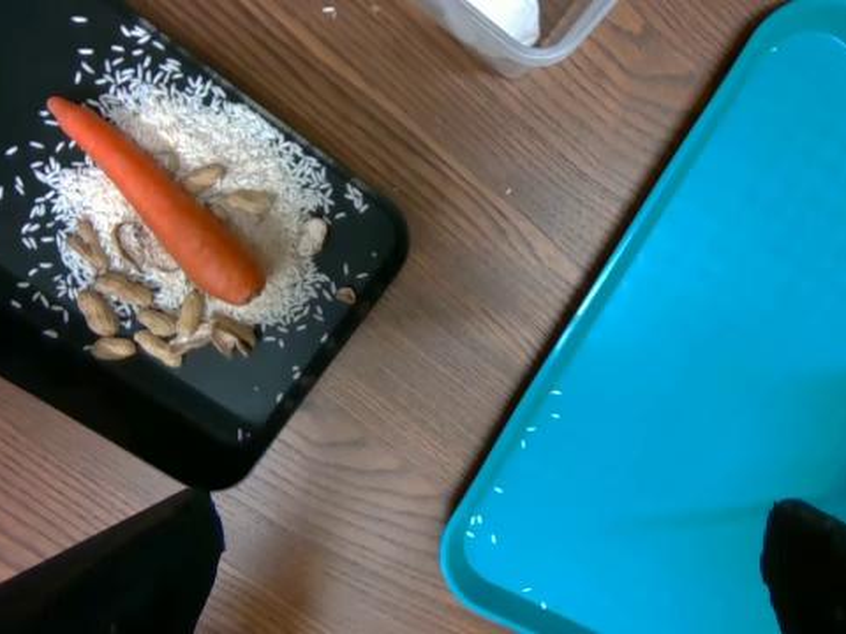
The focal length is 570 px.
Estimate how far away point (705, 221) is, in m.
0.330
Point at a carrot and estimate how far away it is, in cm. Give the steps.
Location: (203, 247)
Endpoints: (63, 98), (251, 299)
Apparent size = sqrt((251 - 63)**2 + (299 - 98)**2) = 275 px
Real size ~ 13.5 cm
Distance = focal length * real size / apparent size = 570 * 13.5 / 275 = 28.0 cm
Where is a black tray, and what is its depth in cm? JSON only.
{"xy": [196, 416], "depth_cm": 32.8}
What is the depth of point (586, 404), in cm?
34.7
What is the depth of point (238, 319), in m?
0.316
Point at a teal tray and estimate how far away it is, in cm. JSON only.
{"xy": [744, 386], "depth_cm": 35.3}
